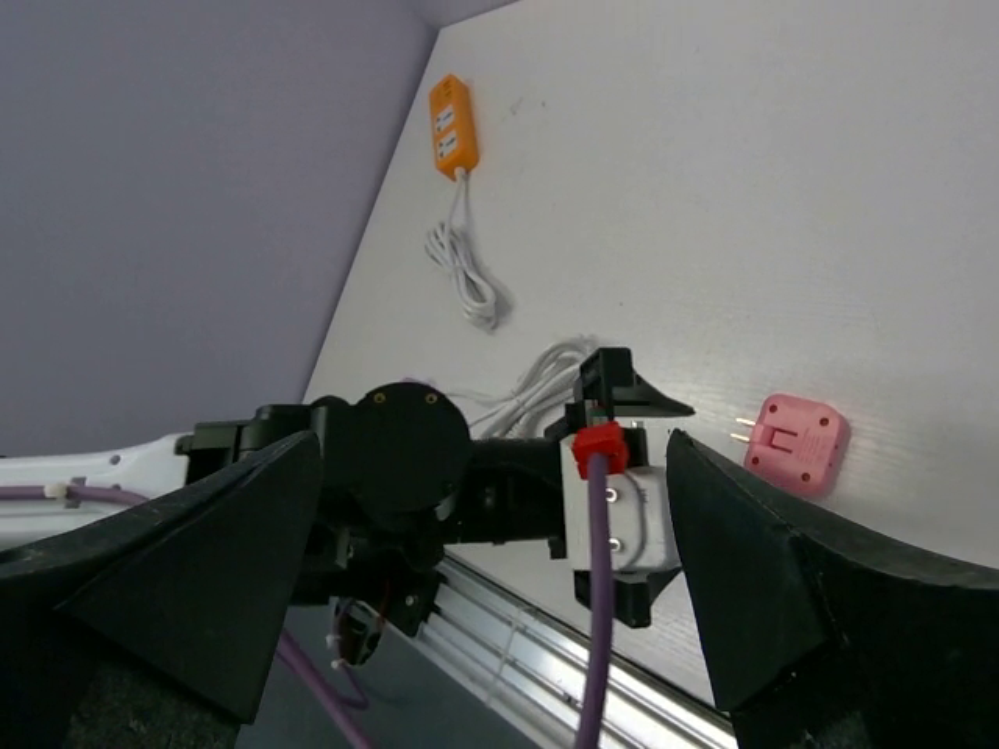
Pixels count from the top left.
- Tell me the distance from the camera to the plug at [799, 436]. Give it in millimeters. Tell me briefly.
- 422 mm.
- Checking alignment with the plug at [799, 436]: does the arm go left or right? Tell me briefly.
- Right for the plug at [799, 436].
